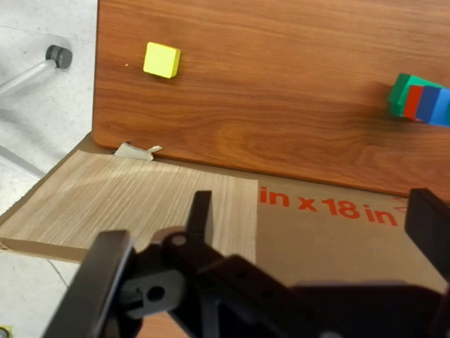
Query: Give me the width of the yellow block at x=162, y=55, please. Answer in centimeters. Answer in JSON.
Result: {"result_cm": 3.5}
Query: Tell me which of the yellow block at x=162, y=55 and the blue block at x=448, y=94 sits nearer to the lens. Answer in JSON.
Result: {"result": "blue block"}
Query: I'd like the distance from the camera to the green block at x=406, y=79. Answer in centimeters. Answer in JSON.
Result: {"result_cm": 34.4}
